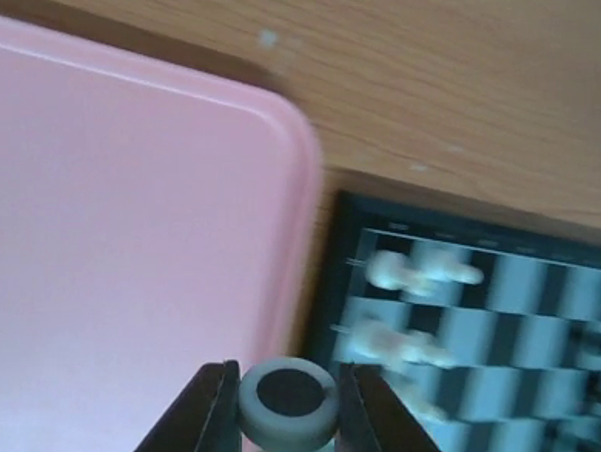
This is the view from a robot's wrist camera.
**Question:** Which lies at the greater depth: the spot at pixel (581,111) or the spot at pixel (51,104)?
**Answer:** The spot at pixel (581,111).

**Question:** When you look at this photo, can you tell me which of the two, the spot at pixel (543,17) or the spot at pixel (6,93), is positioned farther away from the camera that took it?
**Answer:** The spot at pixel (543,17).

**Question:** Of the two, the spot at pixel (441,417) and the spot at pixel (198,187), which is closest to the camera?
**Answer:** The spot at pixel (198,187).

**Question:** How far is the spot at pixel (245,107) from me, looking through this camera?
**Answer:** 250 millimetres.

